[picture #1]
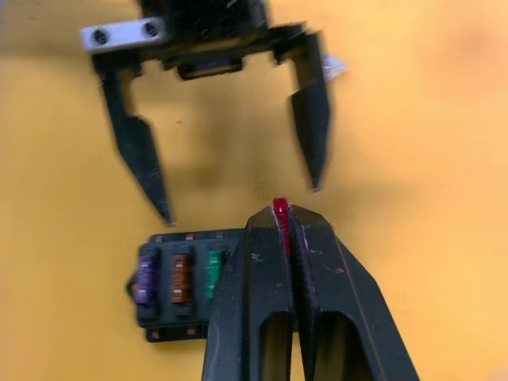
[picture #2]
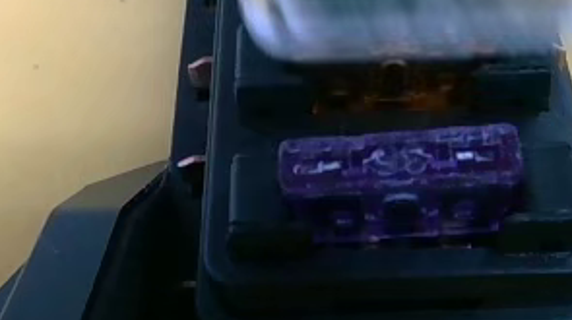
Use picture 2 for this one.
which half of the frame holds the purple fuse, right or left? right
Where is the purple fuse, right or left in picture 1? left
